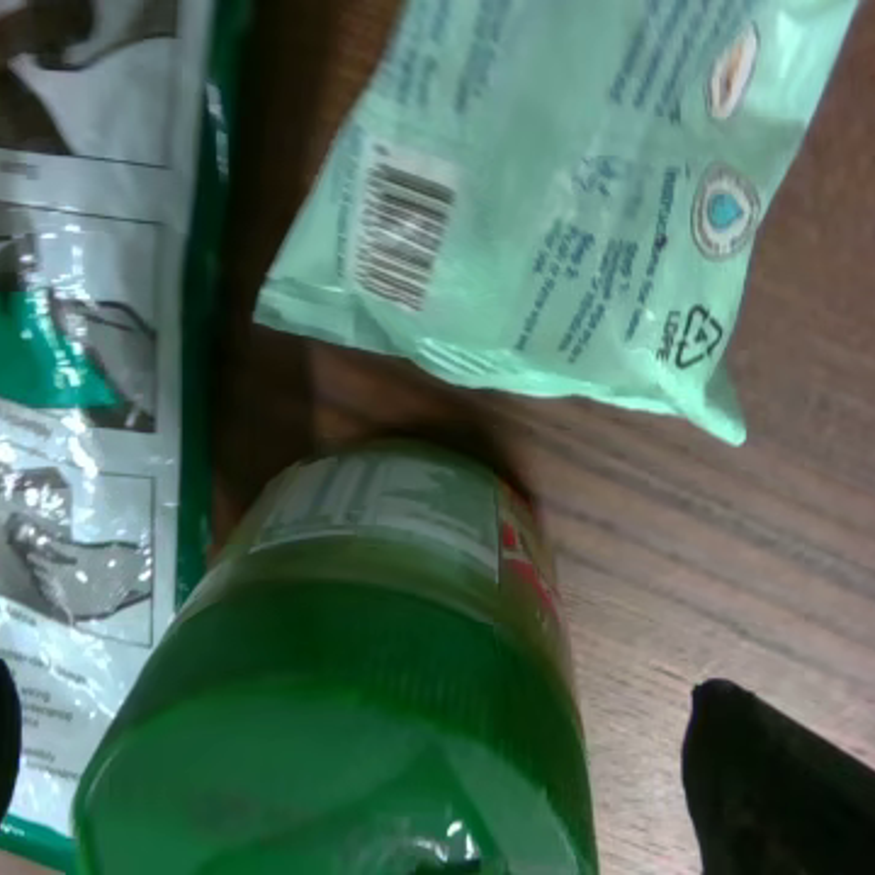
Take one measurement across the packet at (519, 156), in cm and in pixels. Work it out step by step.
Real size ≈ 6.0 cm
Edges: (352, 113), (762, 219)
Size in pixels = √((762 − 352)² + (219 − 113)²) = 423 px
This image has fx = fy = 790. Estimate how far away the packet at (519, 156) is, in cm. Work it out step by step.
Depth = focal length × real size / size in pixels = 790 × 6.0 / 423 = 11.2 cm
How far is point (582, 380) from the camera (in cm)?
12.1
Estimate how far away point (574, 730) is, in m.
0.097
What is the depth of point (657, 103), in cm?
9.8
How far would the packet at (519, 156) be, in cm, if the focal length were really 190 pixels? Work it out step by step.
Depth = focal length × real size / size in pixels = 190 × 6.0 / 423 = 2.7 cm
